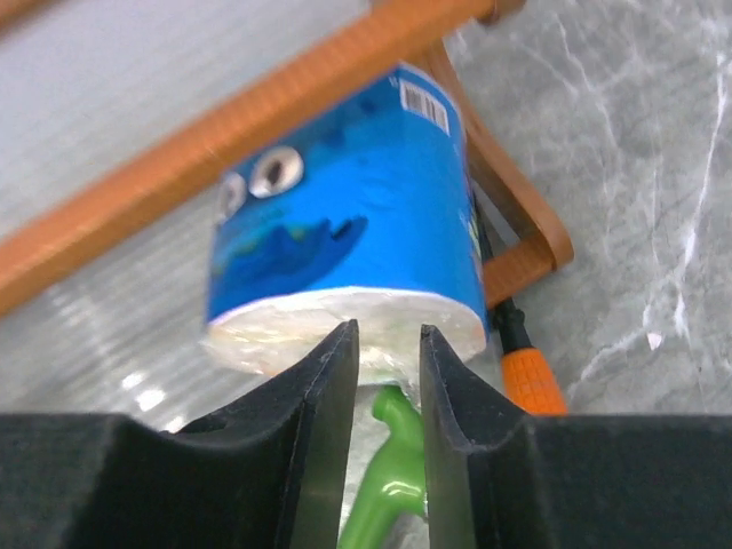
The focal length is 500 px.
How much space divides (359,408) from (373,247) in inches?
5.38

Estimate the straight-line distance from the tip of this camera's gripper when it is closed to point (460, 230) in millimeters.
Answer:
55

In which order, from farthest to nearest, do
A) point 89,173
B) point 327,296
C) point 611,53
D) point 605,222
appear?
point 611,53
point 605,222
point 89,173
point 327,296

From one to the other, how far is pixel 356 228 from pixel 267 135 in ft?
0.13

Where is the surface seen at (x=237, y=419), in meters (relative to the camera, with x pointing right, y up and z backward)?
(-0.020, -0.023, -0.079)

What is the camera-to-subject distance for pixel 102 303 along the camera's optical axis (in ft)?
1.12

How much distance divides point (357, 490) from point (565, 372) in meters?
0.12

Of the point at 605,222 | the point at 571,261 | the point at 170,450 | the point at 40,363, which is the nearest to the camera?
the point at 170,450

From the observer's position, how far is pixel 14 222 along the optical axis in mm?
177

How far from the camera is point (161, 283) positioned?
33.4 cm

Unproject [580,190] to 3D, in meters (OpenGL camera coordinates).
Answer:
(0.123, 0.048, -0.275)

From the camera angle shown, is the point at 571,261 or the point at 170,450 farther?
the point at 571,261

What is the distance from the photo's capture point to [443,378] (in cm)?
9.7

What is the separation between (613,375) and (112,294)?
0.31m

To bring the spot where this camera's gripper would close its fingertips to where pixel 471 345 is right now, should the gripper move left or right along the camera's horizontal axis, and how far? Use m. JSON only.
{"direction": "right", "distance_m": 0.034}

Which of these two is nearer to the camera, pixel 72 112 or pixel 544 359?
pixel 72 112

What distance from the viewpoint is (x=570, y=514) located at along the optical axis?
29 millimetres

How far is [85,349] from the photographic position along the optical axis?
13.14 inches

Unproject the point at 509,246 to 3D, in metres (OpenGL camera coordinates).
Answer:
(0.081, 0.016, -0.273)

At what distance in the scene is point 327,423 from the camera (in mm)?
94

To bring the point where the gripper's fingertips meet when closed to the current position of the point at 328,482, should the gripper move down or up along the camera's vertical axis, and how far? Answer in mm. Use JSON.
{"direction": "down", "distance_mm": 22}

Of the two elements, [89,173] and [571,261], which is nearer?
[89,173]

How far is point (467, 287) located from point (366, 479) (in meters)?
0.12

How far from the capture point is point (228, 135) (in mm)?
147

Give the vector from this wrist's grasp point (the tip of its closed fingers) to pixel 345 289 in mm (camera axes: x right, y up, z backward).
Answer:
(-12, 13, -3)

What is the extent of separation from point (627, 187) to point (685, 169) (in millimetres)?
33

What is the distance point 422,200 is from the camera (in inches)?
6.87
